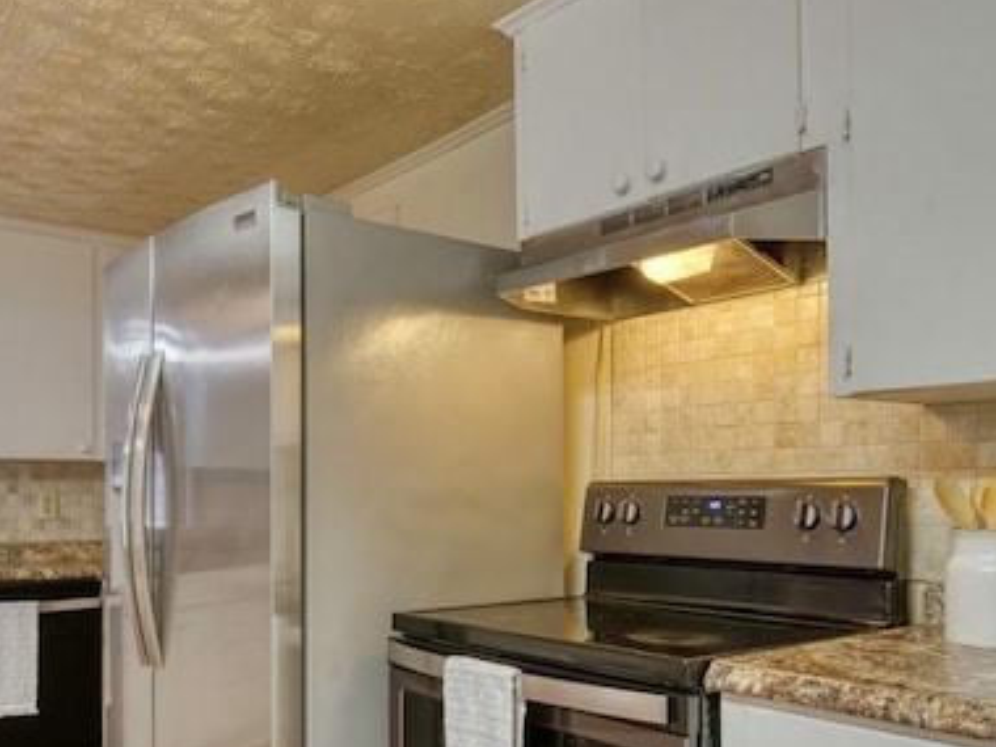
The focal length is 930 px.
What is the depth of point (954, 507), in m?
1.579
